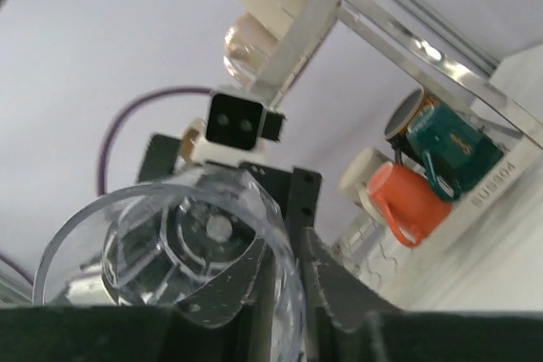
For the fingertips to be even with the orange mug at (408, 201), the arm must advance 23.0 cm.
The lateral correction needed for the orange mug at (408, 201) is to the right.
